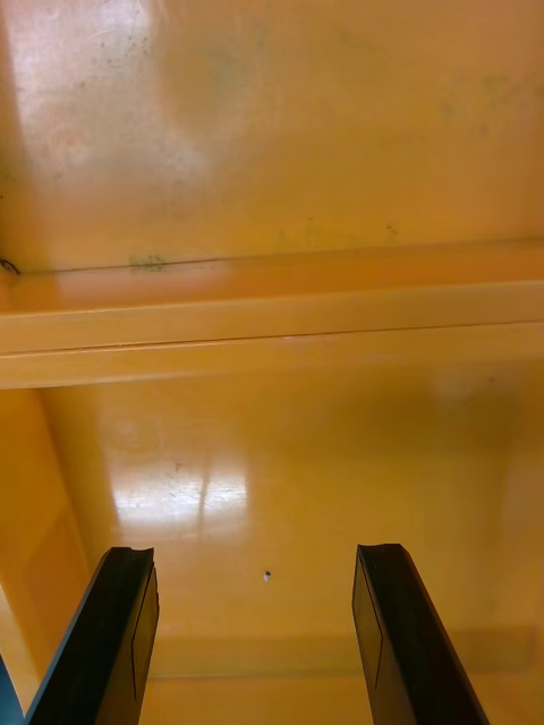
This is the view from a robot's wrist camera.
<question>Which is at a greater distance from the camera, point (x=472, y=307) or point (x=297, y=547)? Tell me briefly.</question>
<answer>That's point (x=297, y=547).</answer>
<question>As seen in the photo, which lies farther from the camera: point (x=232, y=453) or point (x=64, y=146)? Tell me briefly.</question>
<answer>Point (x=232, y=453), I'd say.</answer>
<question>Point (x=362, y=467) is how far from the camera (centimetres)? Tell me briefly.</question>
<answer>It's 26.0 centimeters away.</answer>
